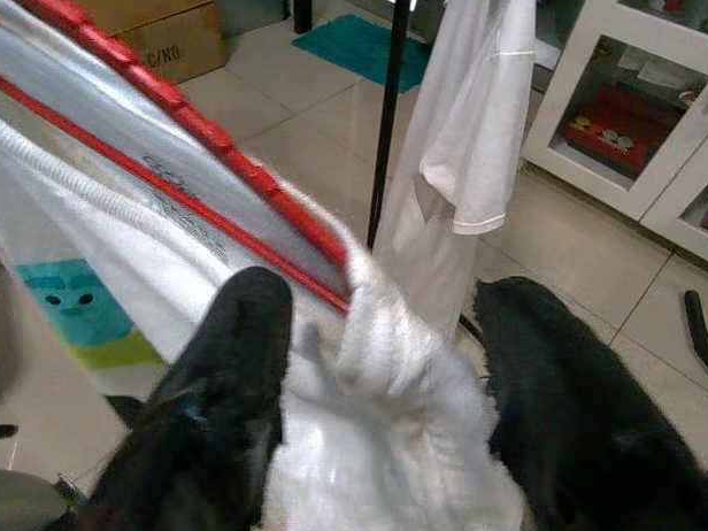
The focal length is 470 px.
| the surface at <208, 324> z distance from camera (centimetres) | 7 |
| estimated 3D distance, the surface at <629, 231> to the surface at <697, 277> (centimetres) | 19 |
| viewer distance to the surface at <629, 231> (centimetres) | 121 |
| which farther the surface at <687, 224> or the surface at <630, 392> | surface at <687, 224> |
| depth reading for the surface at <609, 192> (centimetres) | 118 |
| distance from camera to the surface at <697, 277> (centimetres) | 113 |
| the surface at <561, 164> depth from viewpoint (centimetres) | 123 |
